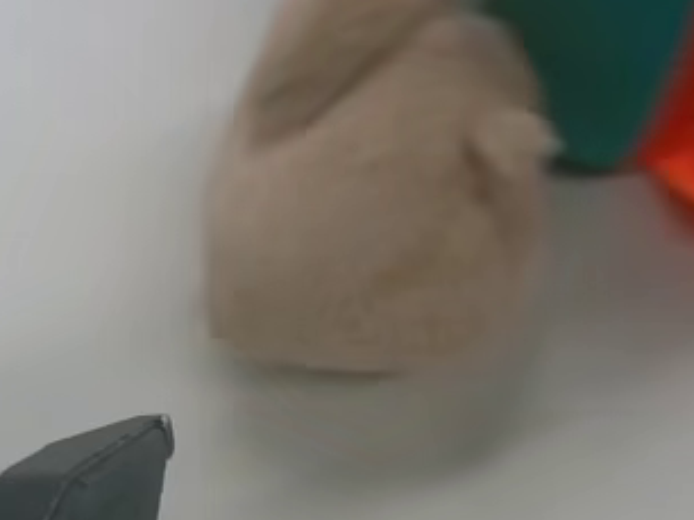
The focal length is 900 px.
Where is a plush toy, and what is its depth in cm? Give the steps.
Pixel: (375, 205)
Opposite edges: (227, 137), (540, 171)
Apparent span = sqrt((540 - 227)^2 + (171 - 137)^2) = 315 px
True span ≈ 6.8 cm
Distance = focal length * true span / apparent span = 900 * 6.8 / 315 = 19.4 cm
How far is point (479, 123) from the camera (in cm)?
17.8
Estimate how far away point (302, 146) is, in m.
0.183
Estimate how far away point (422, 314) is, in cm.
18.8
